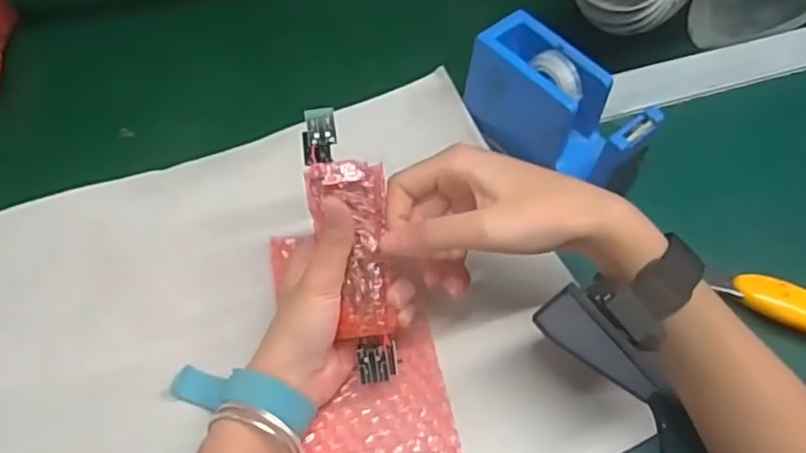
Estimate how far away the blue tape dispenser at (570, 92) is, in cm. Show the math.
Opposite edges: (472, 53), (637, 170)
Actual size ≈ 13.9 cm
Apparent size = √((637 − 472)² + (170 − 53)²) = 202 px
Focal length ≈ 650 px
Depth = focal length × actual size / apparent size = 650 × 13.9 / 202 = 44.7 cm
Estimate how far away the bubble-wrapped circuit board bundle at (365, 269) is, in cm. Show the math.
Opposite edges: (333, 114), (360, 379)
Actual size ≈ 14.9 cm
Apparent size = √((360 − 333)² + (379 − 114)²) = 266 px
Depth = focal length × actual size / apparent size = 650 × 14.9 / 266 = 36.4 cm
